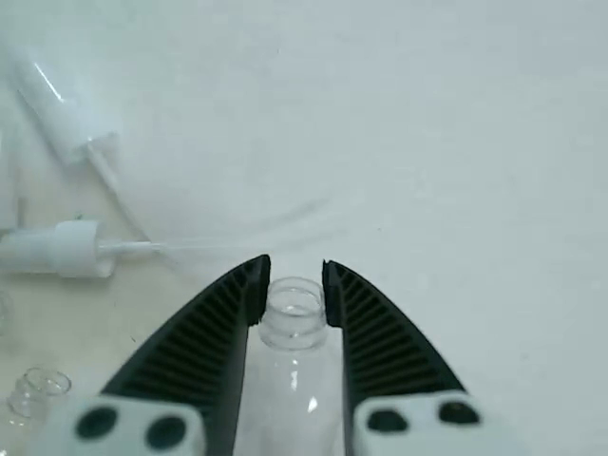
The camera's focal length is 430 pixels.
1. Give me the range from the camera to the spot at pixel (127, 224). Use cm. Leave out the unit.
17.6
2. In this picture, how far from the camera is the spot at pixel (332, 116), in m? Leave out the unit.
0.187
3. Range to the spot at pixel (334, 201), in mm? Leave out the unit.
190
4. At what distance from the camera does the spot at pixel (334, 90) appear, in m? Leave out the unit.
0.186
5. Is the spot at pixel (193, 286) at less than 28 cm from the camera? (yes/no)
Yes.
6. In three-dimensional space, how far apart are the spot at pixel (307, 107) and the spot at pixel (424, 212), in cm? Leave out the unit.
7.1
